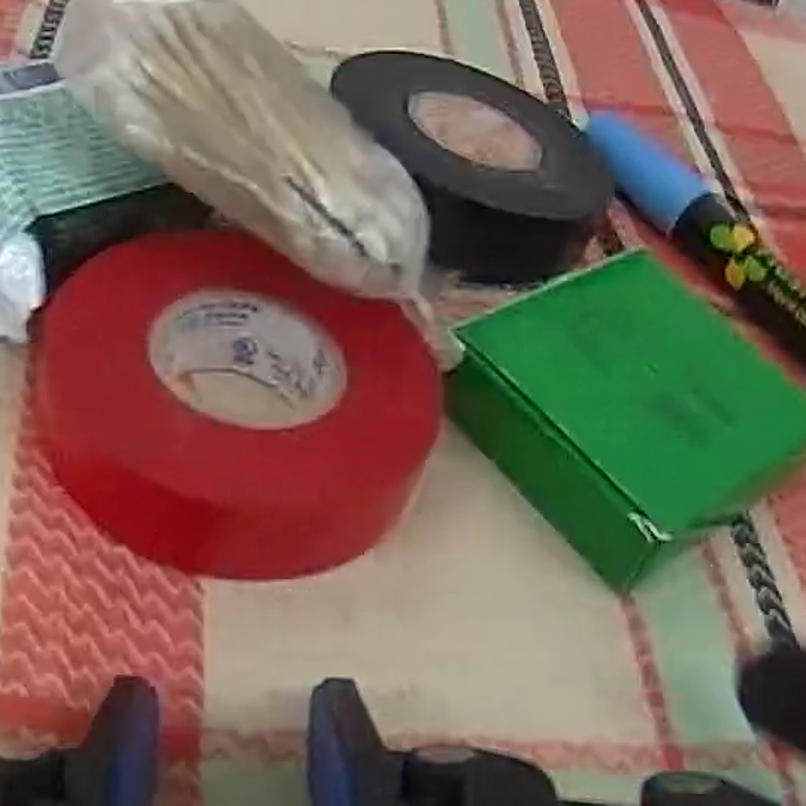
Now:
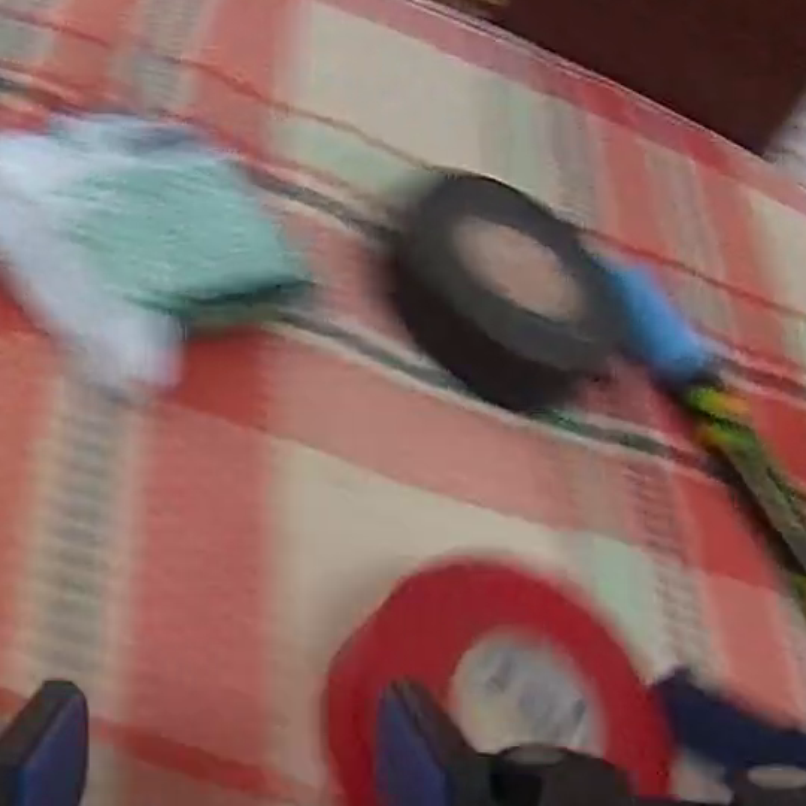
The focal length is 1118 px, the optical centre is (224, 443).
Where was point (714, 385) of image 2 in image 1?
[725, 222]
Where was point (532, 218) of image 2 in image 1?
[483, 86]
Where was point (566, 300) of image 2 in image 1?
[531, 156]
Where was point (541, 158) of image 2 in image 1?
[492, 34]
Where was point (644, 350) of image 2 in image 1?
[633, 200]
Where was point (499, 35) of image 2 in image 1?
out of view
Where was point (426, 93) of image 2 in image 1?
out of view
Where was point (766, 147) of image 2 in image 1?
out of view
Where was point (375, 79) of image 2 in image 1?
out of view
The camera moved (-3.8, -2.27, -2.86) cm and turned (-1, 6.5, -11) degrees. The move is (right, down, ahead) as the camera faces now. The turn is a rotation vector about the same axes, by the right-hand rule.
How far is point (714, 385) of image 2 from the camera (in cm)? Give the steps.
In image 1: (725, 222)
Lens distortion: too large to triangulate
Depth ~ 30.9 cm
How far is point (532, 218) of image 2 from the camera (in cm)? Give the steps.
In image 1: (483, 86)
Lens distortion: too large to triangulate
Depth ~ 31.7 cm
